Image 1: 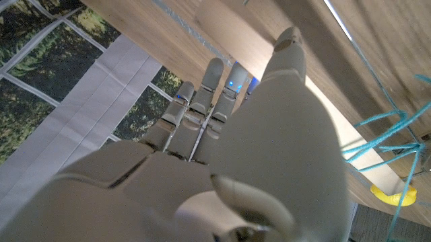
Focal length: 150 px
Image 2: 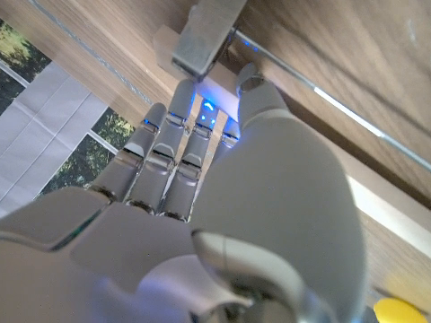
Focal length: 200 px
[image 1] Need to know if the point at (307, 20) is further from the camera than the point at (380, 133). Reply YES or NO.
NO.
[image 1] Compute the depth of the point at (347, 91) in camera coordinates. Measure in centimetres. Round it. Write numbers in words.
Twenty-four centimetres.
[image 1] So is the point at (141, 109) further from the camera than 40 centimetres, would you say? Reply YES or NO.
YES.
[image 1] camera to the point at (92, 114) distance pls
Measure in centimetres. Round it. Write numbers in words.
Forty-five centimetres.
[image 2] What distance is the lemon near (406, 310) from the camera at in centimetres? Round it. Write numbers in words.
Thirty-eight centimetres.
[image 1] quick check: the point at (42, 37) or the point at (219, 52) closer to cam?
The point at (219, 52).
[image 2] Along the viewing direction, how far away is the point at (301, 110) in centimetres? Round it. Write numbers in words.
Fourteen centimetres.
